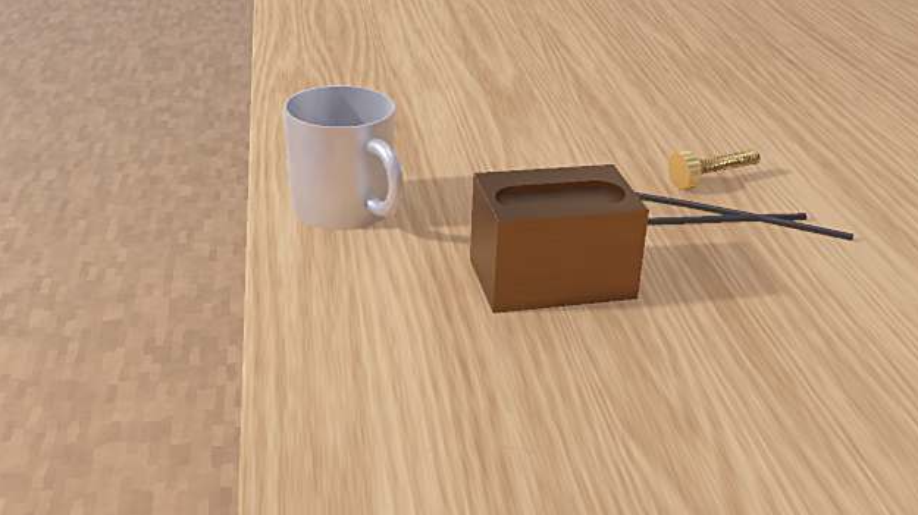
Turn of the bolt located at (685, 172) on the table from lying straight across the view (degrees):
25 degrees
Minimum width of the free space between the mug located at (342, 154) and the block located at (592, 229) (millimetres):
47 mm
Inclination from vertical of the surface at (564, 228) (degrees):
0 degrees
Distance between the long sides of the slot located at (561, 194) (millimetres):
32 mm
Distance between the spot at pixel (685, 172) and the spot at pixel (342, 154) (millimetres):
257 mm
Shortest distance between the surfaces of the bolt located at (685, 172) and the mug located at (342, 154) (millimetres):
211 mm
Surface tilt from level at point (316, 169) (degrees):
89 degrees
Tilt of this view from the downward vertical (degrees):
59 degrees
